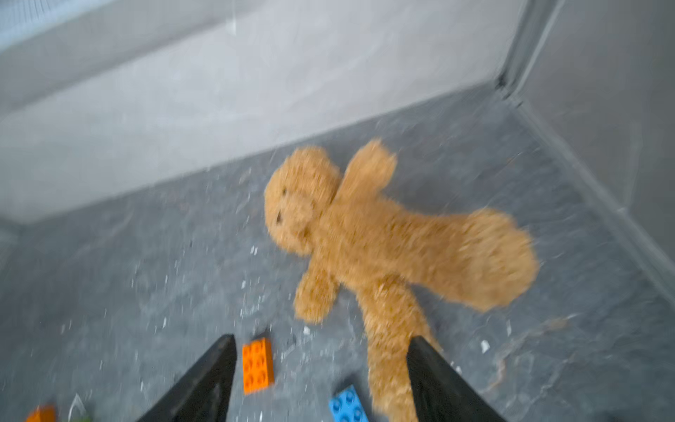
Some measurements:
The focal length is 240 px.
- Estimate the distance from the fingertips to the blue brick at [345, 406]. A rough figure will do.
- 0.21 m
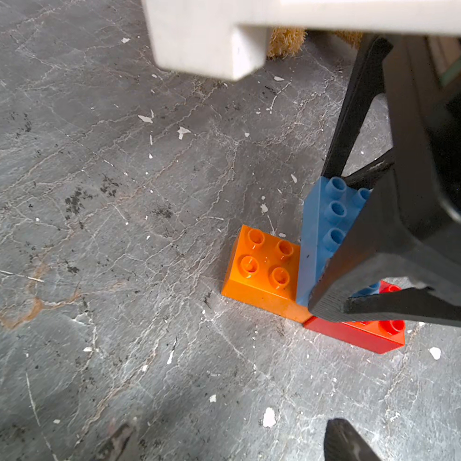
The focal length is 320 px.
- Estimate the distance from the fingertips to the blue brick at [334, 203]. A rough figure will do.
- 0.11 m
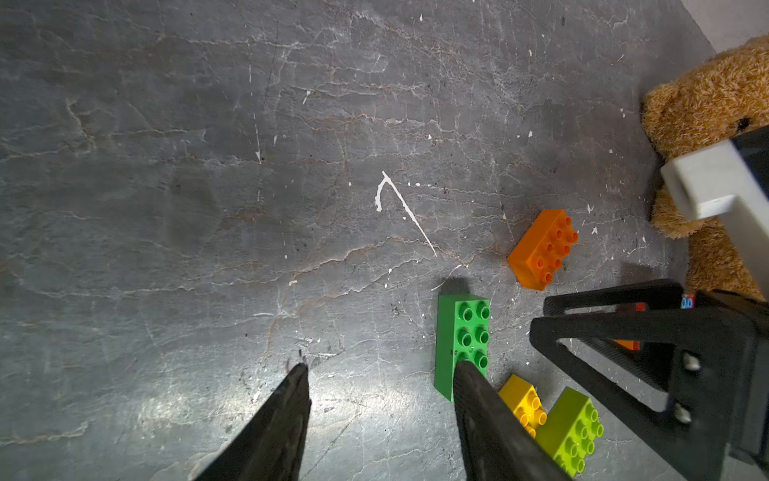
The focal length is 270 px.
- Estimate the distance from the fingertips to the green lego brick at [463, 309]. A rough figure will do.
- 0.10 m
